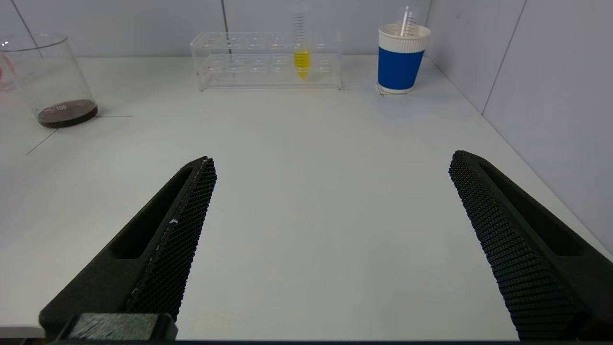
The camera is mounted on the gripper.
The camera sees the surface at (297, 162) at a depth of 359 mm.
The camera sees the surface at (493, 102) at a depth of 421 mm.
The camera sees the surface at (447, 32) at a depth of 551 mm.
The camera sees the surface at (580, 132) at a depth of 289 mm.
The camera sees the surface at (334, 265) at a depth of 251 mm.
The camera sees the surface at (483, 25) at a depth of 440 mm.
